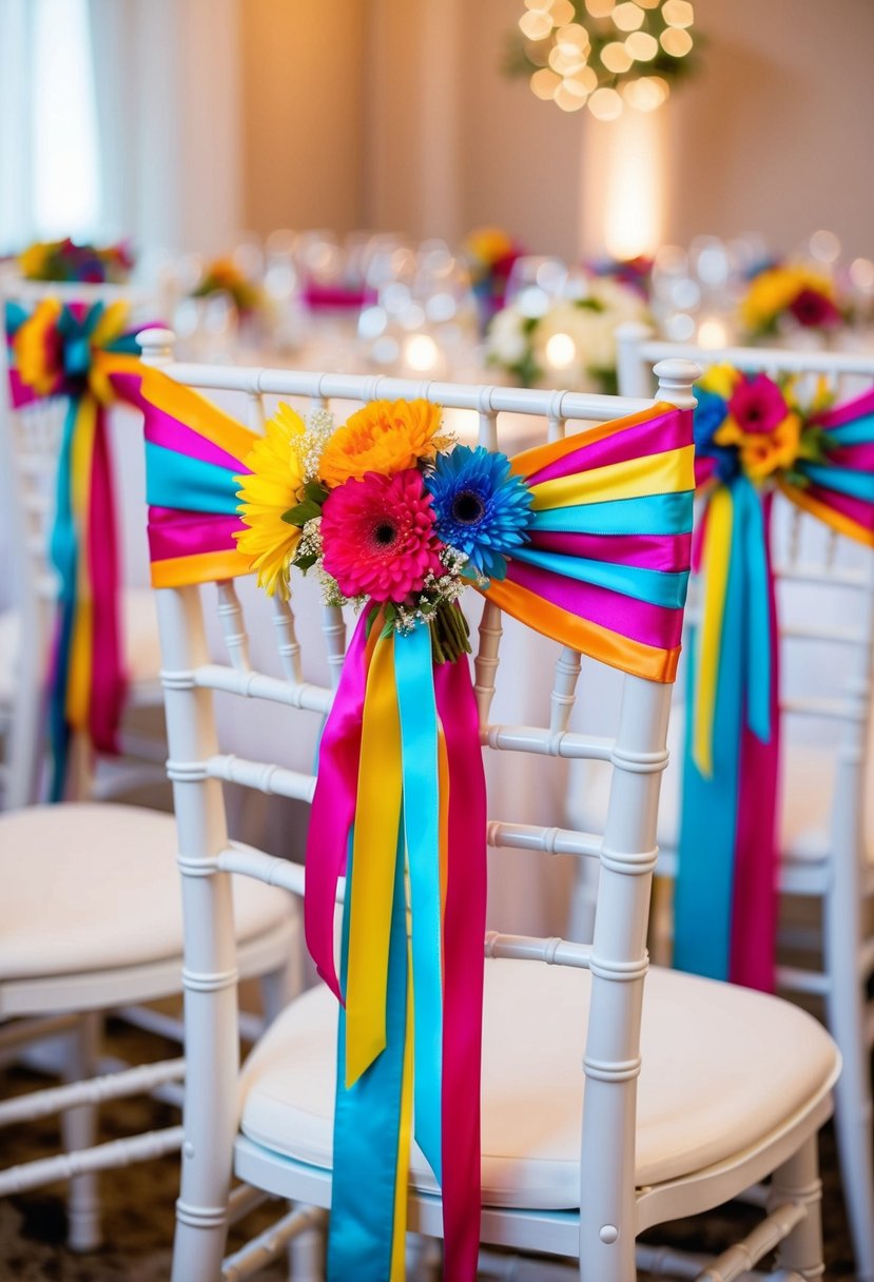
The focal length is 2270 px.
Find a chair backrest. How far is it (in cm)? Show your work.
Location: (293, 779)
Endpoints: (166, 331), (620, 1228)
Apparent size = sqrt((620 - 166)**2 + (1228 - 331)**2) = 1005 px
Physical size ~ 71.1 cm
Distance from the camera = focal length * physical size / apparent size = 2270 * 71.1 / 1005 = 160.6 cm
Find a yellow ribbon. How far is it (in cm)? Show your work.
Location: (373, 865)
Endpoints: (350, 1084), (376, 618)
Apparent size = sqrt((376 - 350)**2 + (1084 - 618)**2) = 467 px
Physical size ~ 32.8 cm
Distance from the camera = focal length * physical size / apparent size = 2270 * 32.8 / 467 = 159.4 cm
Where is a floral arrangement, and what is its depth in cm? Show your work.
Location: (381, 513)
Endpoints: (239, 477), (517, 546)
Apparent size = sqrt((517 - 239)**2 + (546 - 477)**2) = 286 px
Physical size ~ 18.8 cm
Distance from the camera = focal length * physical size / apparent size = 2270 * 18.8 / 286 = 149.2 cm
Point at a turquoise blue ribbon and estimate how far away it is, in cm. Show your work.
Location: (422, 878)
Endpoints: (414, 628), (438, 1179)
Apparent size = sqrt((438 - 414)**2 + (1179 - 628)**2) = 552 px
Physical size ~ 38.0 cm
Distance from the camera = focal length * physical size / apparent size = 2270 * 38.0 / 552 = 156.3 cm
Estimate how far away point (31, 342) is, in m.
2.632
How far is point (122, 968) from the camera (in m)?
1.986
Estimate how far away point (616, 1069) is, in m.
1.577
